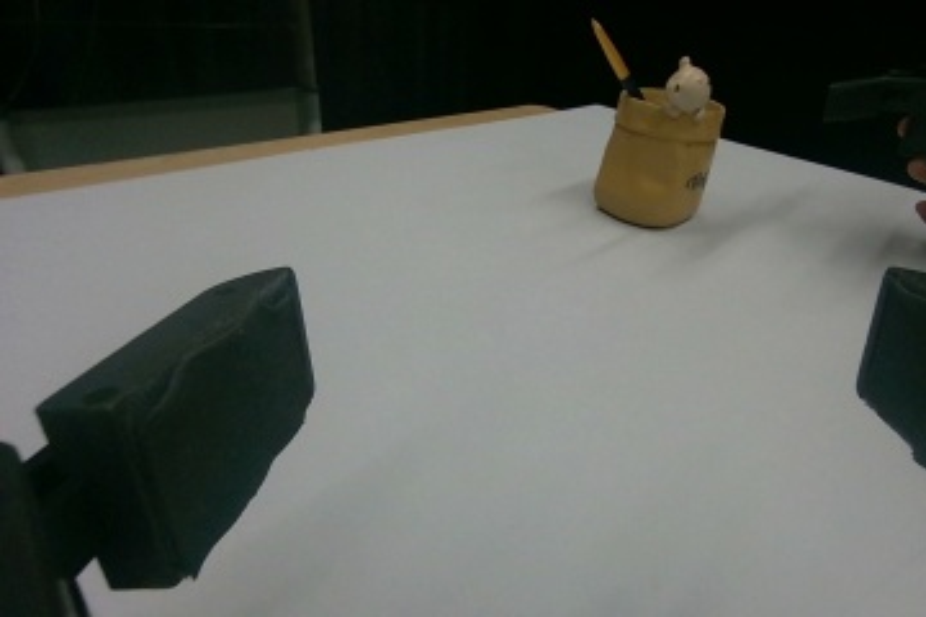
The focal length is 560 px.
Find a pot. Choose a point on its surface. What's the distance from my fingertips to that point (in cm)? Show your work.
Where the fingertips would meet: pixel (596, 340), depth ≈ 11.2 cm
Pot: pixel (657, 160), depth ≈ 36.0 cm
Ahead = object depth − fingertip depth = 36.0 − 11.2 = 24.8 cm
Right of the fingertips ≈ 6.3 cm
Down from the fingertips ≈ -10.2 cm
Straight-line distance = √(ahead² + right² + down²) = √(24.8² + 6.3² + (-10.2)²) = 27.5 cm
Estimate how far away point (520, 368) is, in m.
0.234
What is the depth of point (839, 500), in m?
0.191
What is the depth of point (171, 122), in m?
1.481
